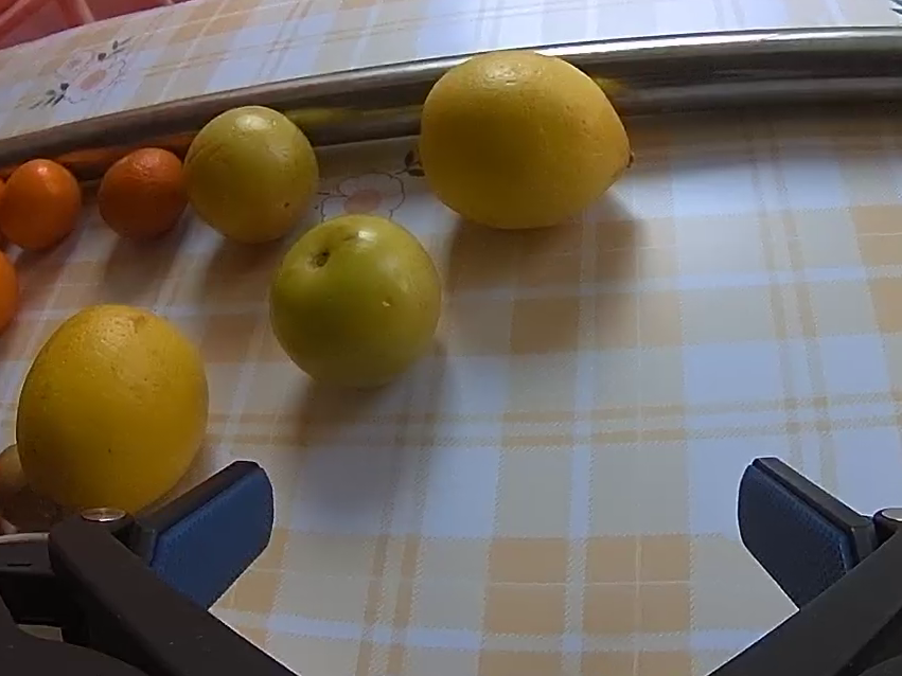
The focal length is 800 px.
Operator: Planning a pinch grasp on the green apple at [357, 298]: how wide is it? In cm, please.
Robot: 5 centimetres
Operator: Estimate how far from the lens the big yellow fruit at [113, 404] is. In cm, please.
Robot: 18 centimetres
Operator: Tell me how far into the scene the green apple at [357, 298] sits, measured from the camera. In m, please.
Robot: 0.20 metres
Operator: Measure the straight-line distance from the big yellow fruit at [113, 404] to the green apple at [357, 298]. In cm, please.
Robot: 7 centimetres
